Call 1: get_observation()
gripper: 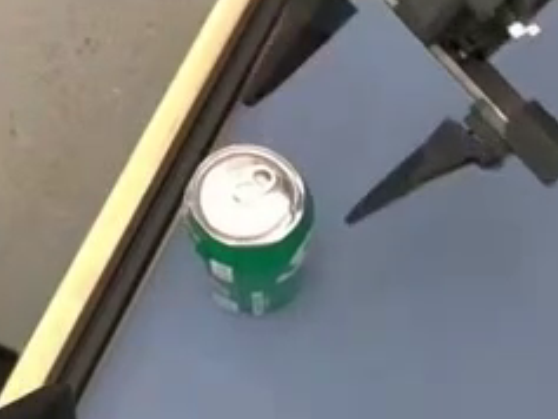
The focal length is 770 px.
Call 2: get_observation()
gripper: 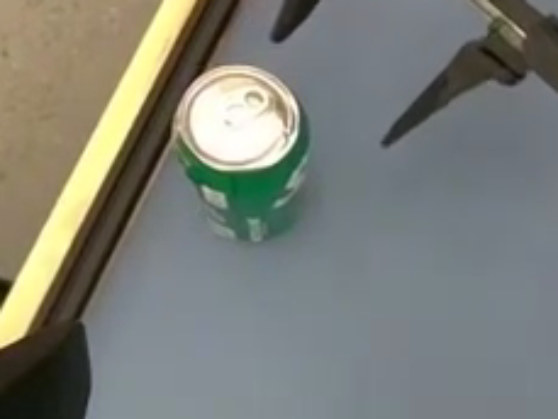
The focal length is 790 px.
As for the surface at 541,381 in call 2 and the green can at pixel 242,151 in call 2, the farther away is the surface at 541,381 in call 2.
